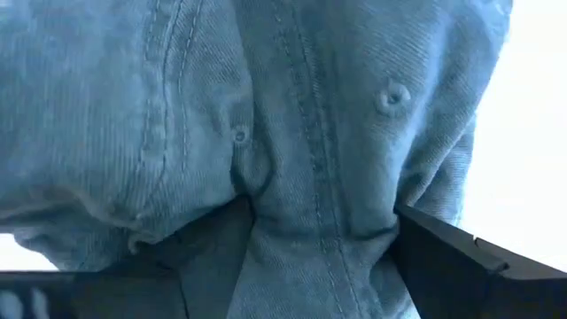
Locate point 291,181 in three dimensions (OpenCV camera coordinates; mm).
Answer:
(2, 6, 88)

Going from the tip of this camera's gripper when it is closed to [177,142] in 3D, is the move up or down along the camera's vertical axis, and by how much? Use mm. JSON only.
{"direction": "up", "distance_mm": 24}

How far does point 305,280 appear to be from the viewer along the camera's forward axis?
93 millimetres

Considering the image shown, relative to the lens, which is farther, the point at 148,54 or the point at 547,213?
the point at 547,213

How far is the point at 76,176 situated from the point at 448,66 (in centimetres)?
10.8

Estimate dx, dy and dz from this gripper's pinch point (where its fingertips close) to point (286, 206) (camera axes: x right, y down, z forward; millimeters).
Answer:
(-10, -5, -20)

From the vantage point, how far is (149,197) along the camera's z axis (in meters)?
0.079

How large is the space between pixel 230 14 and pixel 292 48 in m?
0.020

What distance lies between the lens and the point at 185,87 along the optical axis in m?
0.081

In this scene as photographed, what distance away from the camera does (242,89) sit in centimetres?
8.4

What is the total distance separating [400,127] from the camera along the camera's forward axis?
81 mm

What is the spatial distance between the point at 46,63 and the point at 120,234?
0.169 ft

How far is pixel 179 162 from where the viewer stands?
0.263ft

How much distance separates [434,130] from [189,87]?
0.247 ft

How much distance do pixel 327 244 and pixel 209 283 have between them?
3.8cm

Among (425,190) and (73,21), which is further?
(425,190)

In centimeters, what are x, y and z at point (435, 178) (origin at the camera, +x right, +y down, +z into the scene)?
(5.3, 0.6, 10.1)

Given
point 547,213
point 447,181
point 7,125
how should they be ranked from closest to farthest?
point 7,125
point 447,181
point 547,213

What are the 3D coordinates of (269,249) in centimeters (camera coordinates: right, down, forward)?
(-0.5, 2.9, 9.4)

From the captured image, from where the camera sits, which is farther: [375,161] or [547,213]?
[547,213]

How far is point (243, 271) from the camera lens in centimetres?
9.6

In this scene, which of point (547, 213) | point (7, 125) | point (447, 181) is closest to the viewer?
point (7, 125)

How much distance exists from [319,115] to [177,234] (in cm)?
5.1

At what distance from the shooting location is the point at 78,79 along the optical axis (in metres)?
0.074

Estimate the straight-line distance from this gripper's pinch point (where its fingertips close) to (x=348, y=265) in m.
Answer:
0.025

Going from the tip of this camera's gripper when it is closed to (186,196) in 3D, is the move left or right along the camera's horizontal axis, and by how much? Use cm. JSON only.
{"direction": "left", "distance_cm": 3.9}

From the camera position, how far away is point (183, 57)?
0.261 feet
